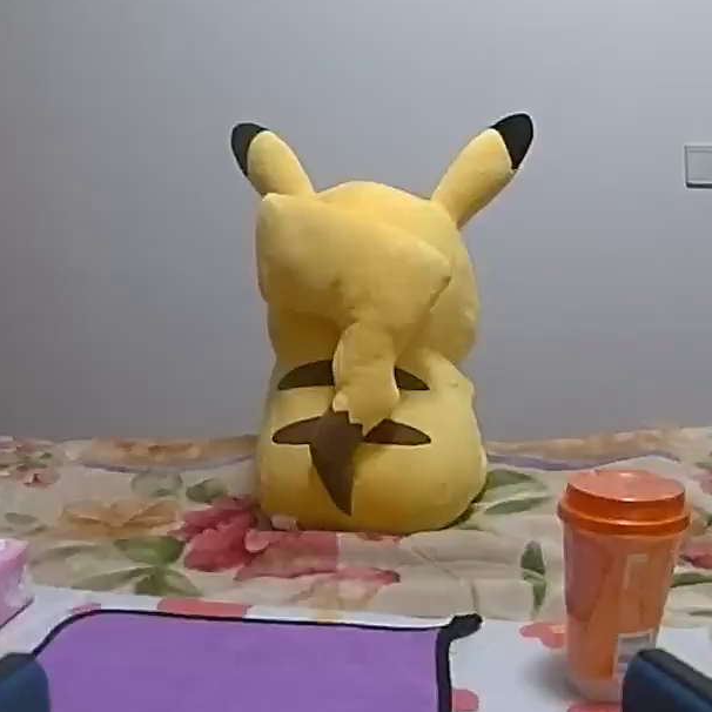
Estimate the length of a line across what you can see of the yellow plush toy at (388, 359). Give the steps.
True size ≈ 35.6 cm
Edge pixels: (384, 186), (394, 533)
Size in the image = √((394 - 384)² + (533 - 186)²) = 347 px
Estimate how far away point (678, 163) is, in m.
1.674
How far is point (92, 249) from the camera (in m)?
1.919
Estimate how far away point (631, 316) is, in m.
1.773
